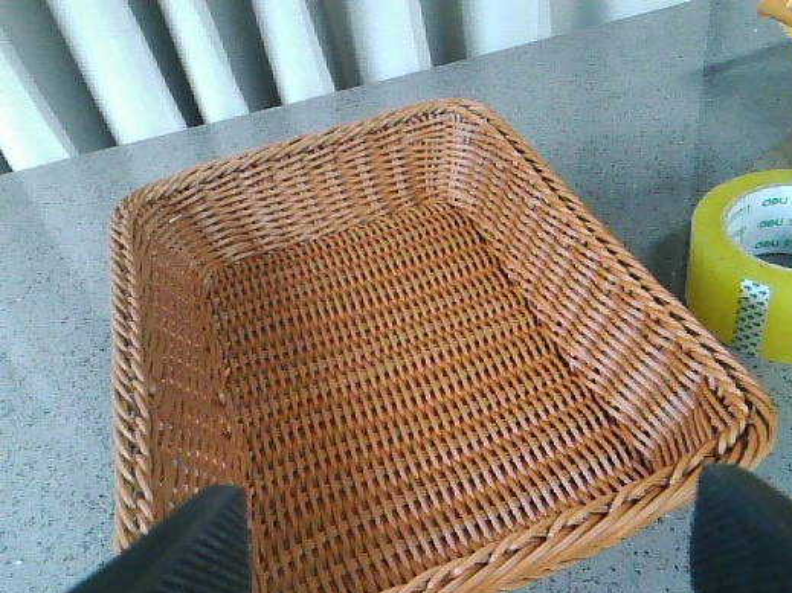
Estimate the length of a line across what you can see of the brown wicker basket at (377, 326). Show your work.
True span ≈ 23.8 cm
Edge pixels: (118, 479), (631, 257)
Span in the image = √((631 − 118)² + (479 − 257)²) = 559 px
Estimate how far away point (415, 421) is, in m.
0.370
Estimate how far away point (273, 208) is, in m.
0.483
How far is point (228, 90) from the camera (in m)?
0.664
